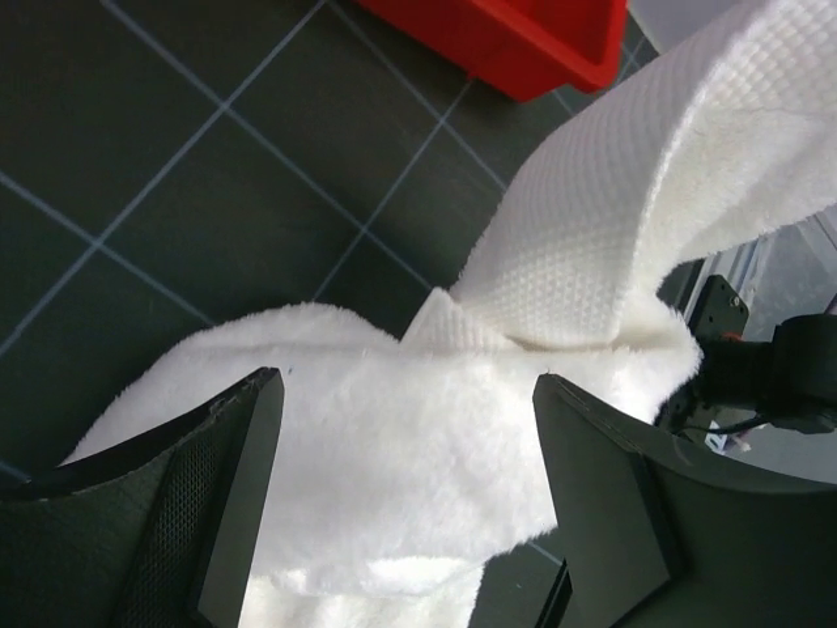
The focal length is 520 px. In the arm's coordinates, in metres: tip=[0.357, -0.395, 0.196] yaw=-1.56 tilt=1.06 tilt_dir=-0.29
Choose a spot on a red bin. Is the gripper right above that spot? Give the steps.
Red bin: at (527, 46)
Spot straight below the gripper: (332, 377)
Error right in the image ≈ 0.130 m
Error up in the image ≈ 0.202 m
Image right, in the arm's axes = (cos(yaw), sin(yaw)) = (cos(-1.56), sin(-1.56)) = (0.011, -1.000)
Image up, in the arm's axes = (-sin(yaw), cos(yaw)) = (1.000, 0.011)
Move = error right × image right + error up × image up = 0.130 × (0.011, -1.000) + 0.202 × (1.000, 0.011) = (0.203, -0.128) m
Goal = tip + move = (0.357, -0.395) + (0.203, -0.128) = (0.560, -0.523) m
Distance to move = √(0.203² + (-0.128)²) = 0.240 m
Lined up (within 0.02 m)? 0.240 ≥ 0.02, so no
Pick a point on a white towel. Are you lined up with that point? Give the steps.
White towel: at (408, 480)
Spot straight below the gripper: (332, 377)
Error right in the image ≈ 0.026 m
Error up in the image ≈ -0.040 m
Image right, in the arm's axes = (cos(yaw), sin(yaw)) = (cos(-1.56), sin(-1.56)) = (0.011, -1.000)
Image up, in the arm's axes = (-sin(yaw), cos(yaw)) = (1.000, 0.011)
Move = error right × image right + error up × image up = 0.026 × (0.011, -1.000) + (-0.040) × (1.000, 0.011) = (-0.040, -0.026) m
Goal = tip + move = (0.357, -0.395) + (-0.040, -0.026) = (0.317, -0.421) m
Distance to move = √((-0.040)² + (-0.026)²) = 0.048 m
Lined up (within 0.02 m)? 0.048 ≥ 0.02, so no
